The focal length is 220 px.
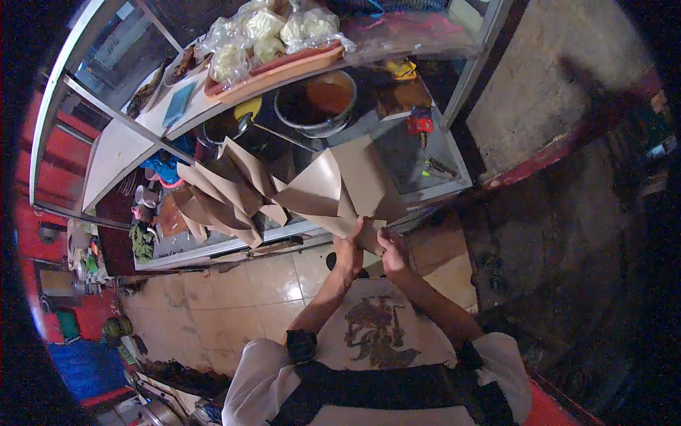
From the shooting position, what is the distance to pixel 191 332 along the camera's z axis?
1.399 metres

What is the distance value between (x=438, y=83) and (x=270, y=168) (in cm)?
63.1

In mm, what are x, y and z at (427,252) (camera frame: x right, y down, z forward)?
(527, 313, 1398)

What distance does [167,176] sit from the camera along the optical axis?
0.582 metres

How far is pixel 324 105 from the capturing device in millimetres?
622

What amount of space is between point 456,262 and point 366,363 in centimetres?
131.3

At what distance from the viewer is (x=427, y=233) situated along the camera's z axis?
1.352 meters

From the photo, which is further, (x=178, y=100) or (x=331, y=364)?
(x=178, y=100)

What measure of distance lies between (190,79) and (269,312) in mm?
1575

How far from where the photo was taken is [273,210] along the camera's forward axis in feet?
2.074

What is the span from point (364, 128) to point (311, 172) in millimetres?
287

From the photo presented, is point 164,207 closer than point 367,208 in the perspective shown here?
No

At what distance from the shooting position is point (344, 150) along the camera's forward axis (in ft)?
2.110

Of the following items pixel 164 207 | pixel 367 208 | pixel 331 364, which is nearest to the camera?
pixel 331 364

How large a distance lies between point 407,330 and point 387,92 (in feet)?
2.308

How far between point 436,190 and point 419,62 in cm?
48.8

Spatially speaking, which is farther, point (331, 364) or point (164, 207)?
point (164, 207)

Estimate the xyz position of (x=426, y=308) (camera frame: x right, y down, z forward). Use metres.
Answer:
(0.167, 0.223, 0.419)

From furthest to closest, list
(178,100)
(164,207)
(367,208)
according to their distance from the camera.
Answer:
(164,207) > (367,208) > (178,100)

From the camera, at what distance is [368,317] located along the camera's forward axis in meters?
0.383

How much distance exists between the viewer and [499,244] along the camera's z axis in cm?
130.4

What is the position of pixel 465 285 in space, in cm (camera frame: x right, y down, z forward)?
(77.5, 53.2, 125.0)

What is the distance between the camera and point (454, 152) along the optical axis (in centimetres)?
61.5
